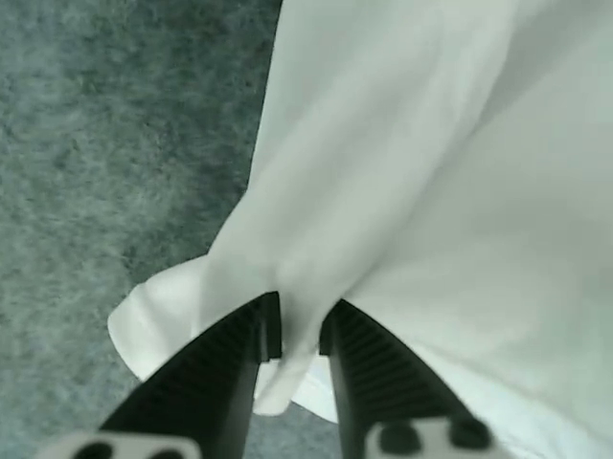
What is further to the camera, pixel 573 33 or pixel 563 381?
pixel 563 381

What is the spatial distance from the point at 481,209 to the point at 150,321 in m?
0.123

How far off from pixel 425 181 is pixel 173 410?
98 millimetres

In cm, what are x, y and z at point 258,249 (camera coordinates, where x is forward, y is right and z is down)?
(14.6, -1.6, 0.6)

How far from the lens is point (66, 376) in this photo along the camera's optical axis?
17.6cm

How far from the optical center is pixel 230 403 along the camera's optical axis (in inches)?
3.68

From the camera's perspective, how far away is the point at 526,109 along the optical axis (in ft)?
0.442

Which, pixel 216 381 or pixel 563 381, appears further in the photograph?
pixel 563 381

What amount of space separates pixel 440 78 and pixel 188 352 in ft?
0.343

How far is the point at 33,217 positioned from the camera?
15.3 cm

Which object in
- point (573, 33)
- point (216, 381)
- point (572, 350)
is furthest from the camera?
point (572, 350)

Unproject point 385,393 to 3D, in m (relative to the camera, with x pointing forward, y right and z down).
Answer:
(0.094, 0.017, 0.035)

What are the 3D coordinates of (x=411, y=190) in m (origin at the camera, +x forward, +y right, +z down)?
(0.140, 0.034, -0.013)

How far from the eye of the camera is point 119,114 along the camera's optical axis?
13.9 centimetres

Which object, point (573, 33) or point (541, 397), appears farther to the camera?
point (541, 397)

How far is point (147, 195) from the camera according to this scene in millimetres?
148

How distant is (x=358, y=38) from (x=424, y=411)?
0.334 ft

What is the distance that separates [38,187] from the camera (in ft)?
0.490

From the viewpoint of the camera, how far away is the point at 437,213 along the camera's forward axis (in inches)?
5.70

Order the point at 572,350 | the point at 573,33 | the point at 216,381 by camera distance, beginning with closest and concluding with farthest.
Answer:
the point at 216,381
the point at 573,33
the point at 572,350

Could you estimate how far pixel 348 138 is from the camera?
13.4cm

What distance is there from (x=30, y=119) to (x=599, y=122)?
181mm

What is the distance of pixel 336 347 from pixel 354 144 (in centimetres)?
6.2
